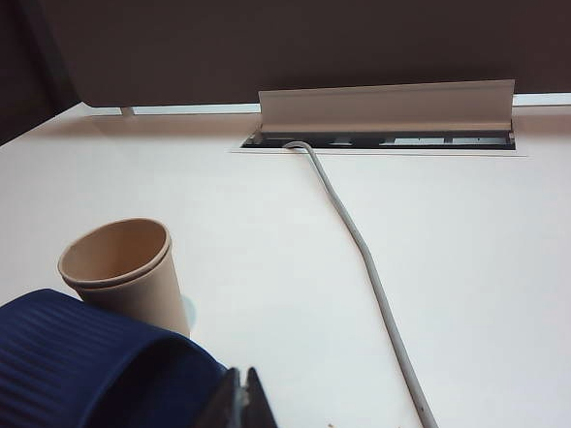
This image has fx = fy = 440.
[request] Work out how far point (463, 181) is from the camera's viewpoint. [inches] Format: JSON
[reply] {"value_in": 19.6}
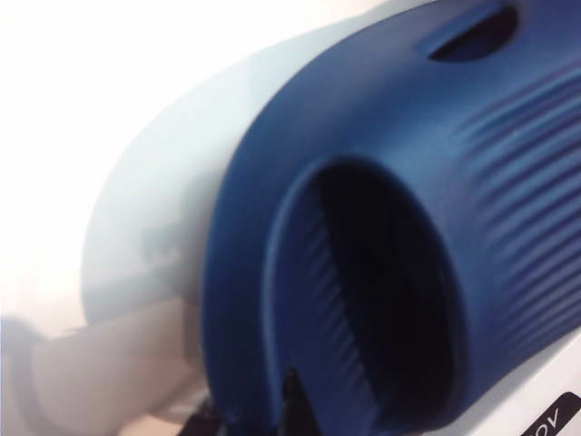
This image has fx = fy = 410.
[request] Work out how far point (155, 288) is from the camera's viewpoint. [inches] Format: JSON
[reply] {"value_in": 5.3}
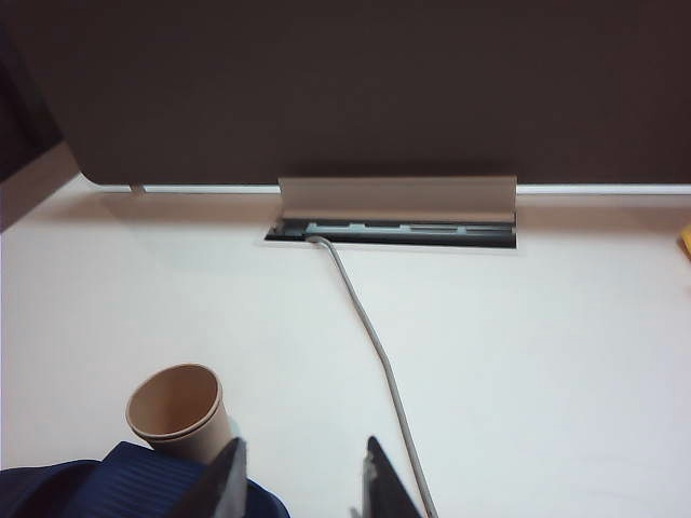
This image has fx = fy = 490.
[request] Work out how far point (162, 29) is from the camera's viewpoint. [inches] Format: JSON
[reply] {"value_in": 27.9}
